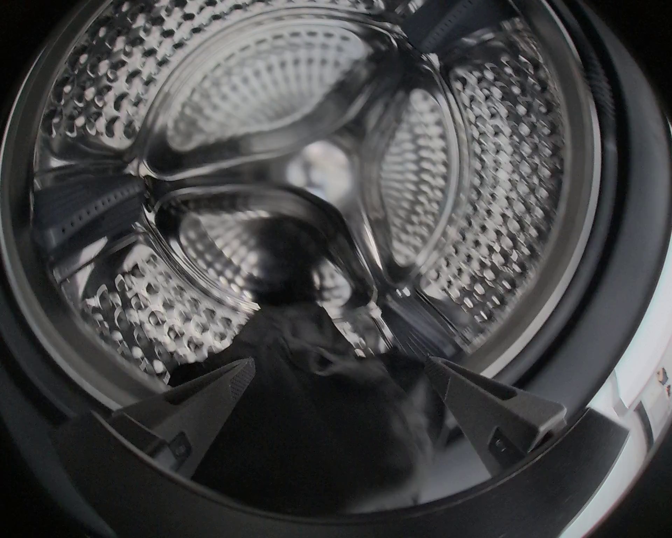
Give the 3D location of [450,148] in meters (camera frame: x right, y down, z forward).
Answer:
(0.165, -0.173, 0.205)

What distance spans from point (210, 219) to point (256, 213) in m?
0.07

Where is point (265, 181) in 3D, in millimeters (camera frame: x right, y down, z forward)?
(-87, -109, 205)

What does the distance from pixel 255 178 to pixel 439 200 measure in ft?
0.87

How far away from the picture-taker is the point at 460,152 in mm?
198

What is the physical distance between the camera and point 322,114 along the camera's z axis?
175 mm

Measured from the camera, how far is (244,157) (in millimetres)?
182

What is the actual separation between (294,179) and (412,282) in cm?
24.2

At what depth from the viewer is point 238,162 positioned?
0.18 meters

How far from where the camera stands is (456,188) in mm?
230

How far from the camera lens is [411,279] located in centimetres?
29.6

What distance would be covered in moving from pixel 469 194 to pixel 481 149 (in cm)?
6.8

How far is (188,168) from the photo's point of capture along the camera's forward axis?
6.89 inches

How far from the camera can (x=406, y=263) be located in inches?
11.67

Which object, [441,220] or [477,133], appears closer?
[477,133]

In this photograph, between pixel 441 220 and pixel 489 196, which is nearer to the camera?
pixel 489 196

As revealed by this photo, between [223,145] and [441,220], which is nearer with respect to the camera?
[223,145]

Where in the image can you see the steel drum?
(420,174)
